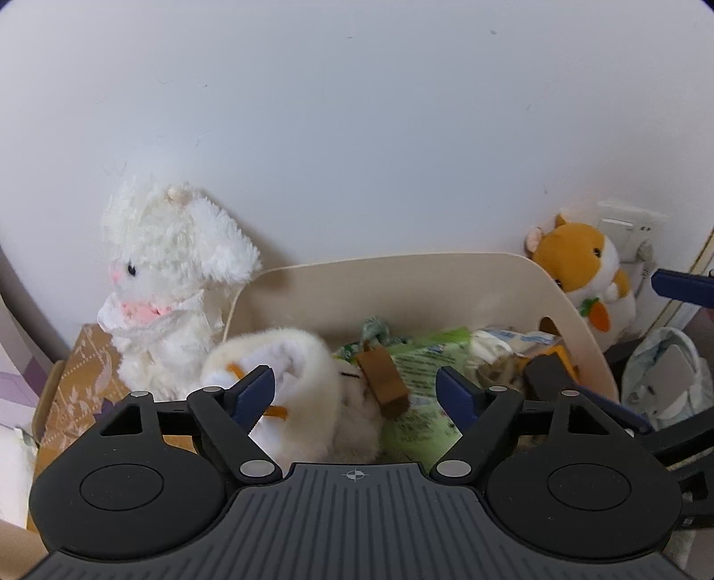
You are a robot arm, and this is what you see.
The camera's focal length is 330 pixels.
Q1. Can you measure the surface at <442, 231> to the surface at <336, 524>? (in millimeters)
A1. 271

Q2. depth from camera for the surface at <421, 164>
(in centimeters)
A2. 24.7

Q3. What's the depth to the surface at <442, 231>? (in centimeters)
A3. 28.7

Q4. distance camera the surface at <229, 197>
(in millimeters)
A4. 256

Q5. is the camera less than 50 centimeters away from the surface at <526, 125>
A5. yes

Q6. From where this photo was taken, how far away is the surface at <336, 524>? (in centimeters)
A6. 4.7

